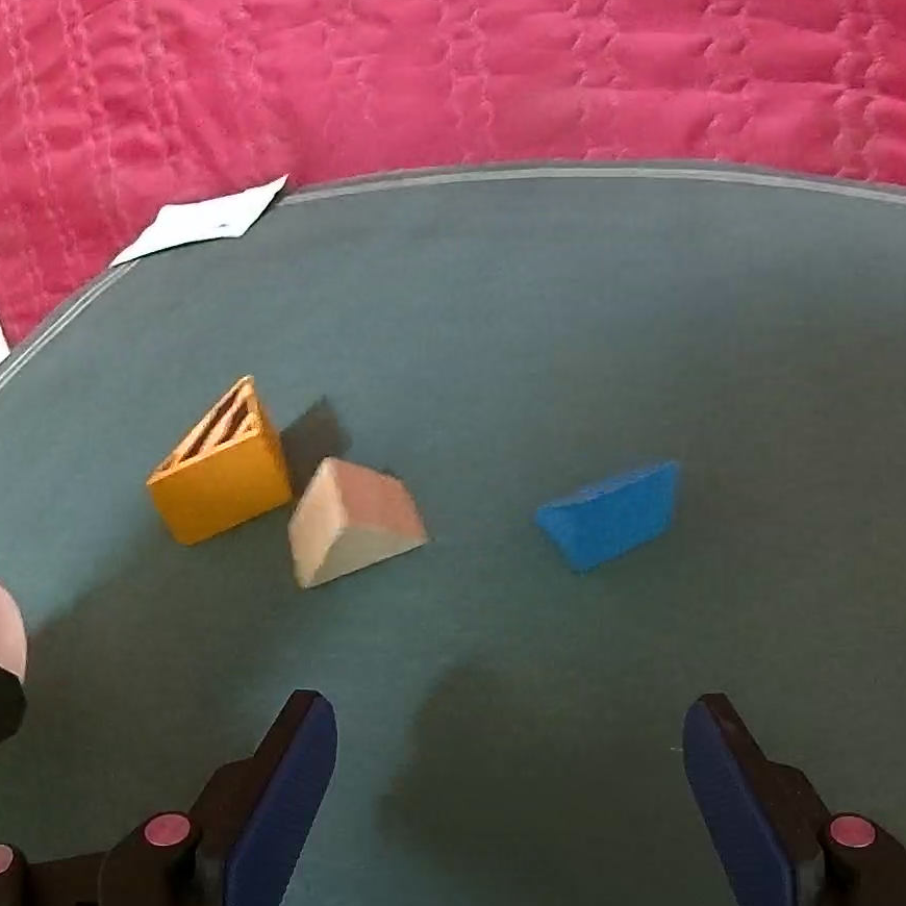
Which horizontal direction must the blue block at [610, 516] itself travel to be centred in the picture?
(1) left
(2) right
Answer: (1) left
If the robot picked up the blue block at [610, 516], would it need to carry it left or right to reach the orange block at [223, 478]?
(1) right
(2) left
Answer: (2) left
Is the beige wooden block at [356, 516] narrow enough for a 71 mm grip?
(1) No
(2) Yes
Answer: (2) Yes
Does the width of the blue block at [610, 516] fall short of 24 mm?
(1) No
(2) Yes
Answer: (1) No
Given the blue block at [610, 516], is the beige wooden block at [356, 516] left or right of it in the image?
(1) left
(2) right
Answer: (1) left
